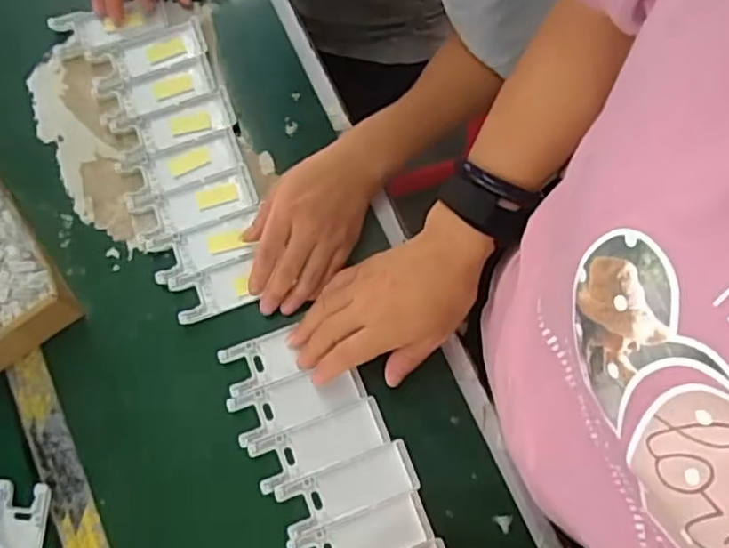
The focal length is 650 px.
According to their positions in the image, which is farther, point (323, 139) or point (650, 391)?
point (323, 139)

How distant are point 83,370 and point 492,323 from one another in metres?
0.332

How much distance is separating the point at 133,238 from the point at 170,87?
147mm

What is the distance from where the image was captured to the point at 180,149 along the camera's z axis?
0.581 metres

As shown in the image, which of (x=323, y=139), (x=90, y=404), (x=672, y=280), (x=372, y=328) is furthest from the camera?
(x=323, y=139)

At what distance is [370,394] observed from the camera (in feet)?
1.708

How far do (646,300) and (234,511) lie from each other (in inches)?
15.22

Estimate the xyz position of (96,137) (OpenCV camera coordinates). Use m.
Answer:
(-0.244, -0.124, 0.593)

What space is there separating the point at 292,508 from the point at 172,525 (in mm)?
93

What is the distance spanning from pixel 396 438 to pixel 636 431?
0.986 feet

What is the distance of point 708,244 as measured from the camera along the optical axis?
196 millimetres

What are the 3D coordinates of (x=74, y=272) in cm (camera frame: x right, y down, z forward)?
(-24.9, -0.1, 55.7)

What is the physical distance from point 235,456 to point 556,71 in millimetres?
361

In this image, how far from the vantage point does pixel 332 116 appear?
23.37 inches

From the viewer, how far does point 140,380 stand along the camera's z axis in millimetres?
528

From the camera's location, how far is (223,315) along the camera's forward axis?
1.772ft

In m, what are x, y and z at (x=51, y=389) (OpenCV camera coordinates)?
(-0.259, 0.095, 0.536)

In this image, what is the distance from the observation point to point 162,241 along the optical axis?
1.809 ft

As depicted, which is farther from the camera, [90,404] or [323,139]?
[323,139]

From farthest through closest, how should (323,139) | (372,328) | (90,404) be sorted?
(323,139) > (90,404) > (372,328)

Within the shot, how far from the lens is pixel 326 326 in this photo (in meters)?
0.497

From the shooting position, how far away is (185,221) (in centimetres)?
56.1
